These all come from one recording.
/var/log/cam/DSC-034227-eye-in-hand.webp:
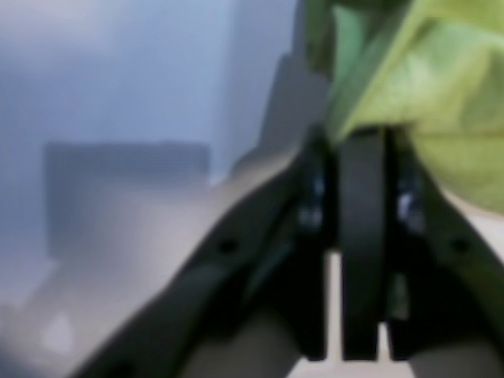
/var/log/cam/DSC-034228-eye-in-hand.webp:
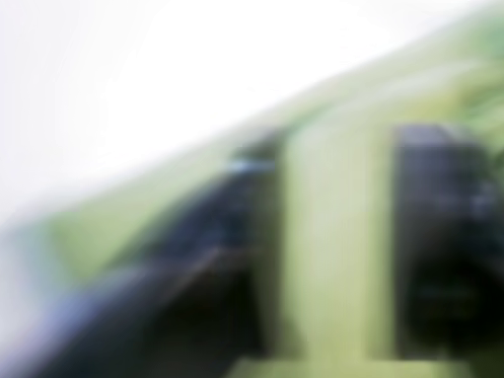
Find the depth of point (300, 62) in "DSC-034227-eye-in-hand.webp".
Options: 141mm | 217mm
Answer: 141mm
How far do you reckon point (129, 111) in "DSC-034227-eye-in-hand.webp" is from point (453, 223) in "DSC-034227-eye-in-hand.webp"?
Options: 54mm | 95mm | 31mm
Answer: 95mm
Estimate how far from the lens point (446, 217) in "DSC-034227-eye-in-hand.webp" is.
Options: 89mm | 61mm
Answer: 89mm
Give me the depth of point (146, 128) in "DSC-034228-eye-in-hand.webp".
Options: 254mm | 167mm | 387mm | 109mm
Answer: 254mm
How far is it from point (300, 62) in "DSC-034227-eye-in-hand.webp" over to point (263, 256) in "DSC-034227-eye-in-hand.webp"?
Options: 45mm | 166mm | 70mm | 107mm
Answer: 70mm
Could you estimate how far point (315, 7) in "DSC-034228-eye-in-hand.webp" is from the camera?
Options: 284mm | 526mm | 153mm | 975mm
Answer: 284mm
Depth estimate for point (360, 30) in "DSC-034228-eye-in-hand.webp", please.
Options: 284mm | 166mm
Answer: 284mm
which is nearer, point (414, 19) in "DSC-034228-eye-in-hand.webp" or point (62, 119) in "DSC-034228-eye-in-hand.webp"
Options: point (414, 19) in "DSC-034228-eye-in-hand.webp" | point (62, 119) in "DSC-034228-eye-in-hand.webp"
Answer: point (62, 119) in "DSC-034228-eye-in-hand.webp"
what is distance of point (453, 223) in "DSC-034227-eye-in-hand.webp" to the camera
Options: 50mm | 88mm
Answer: 88mm
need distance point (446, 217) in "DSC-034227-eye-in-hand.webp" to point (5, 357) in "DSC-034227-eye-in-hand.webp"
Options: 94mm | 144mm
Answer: 144mm
